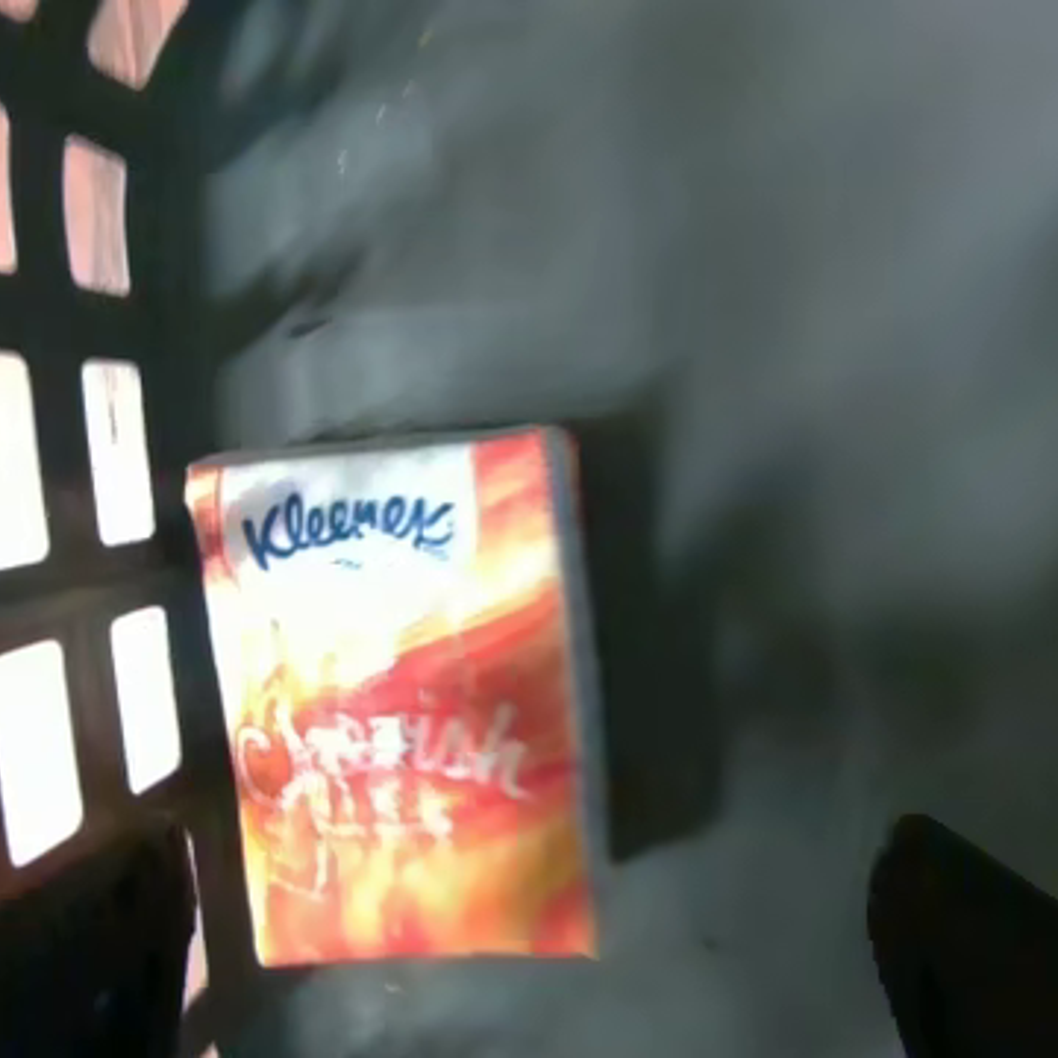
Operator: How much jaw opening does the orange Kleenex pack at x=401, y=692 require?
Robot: 1.9in
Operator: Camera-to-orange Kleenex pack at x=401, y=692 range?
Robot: 4.9in
